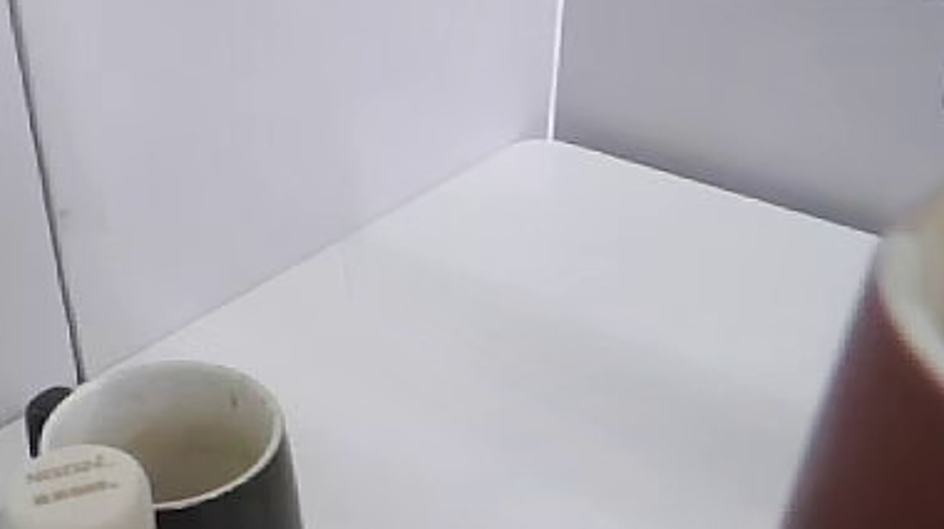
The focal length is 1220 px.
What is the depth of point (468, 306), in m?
0.64
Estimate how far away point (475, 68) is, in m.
0.76
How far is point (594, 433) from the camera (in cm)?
54.6
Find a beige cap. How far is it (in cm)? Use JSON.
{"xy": [78, 512], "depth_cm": 26.6}
